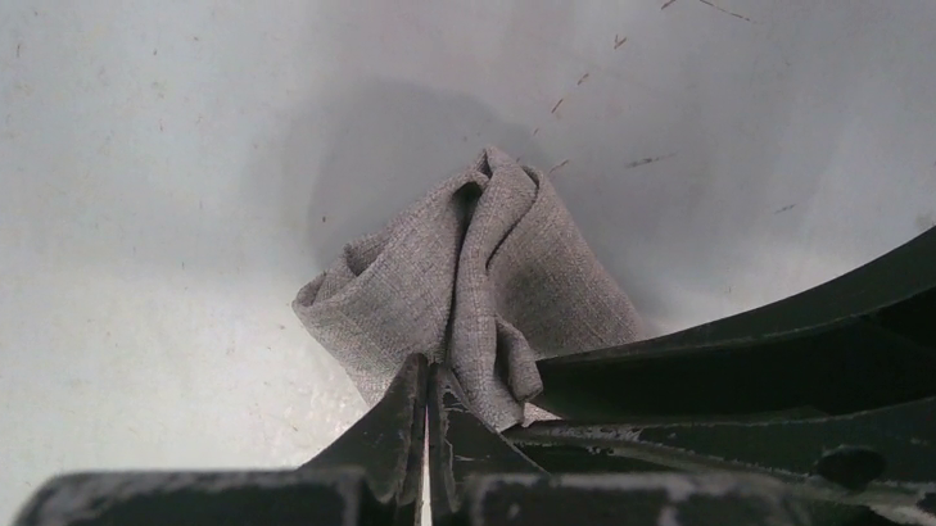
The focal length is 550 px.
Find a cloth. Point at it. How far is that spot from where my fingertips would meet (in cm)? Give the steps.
Where the fingertips would meet: at (429, 376), depth ≈ 14.9 cm
Cloth: at (475, 288), depth ≈ 14.2 cm
Ahead = object depth - fingertip depth = 14.2 - 14.9 = -0.7 cm
Right of the fingertips ≈ 1.2 cm
Down from the fingertips ≈ -2.3 cm
Total distance = sqrt(ahead^2 + right^2 + down^2) = sqrt((-0.7)^2 + 1.2^2 + (-2.3)^2) = 2.7 cm
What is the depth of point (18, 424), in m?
0.172
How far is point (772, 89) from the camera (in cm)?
18.1
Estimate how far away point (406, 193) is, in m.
0.171
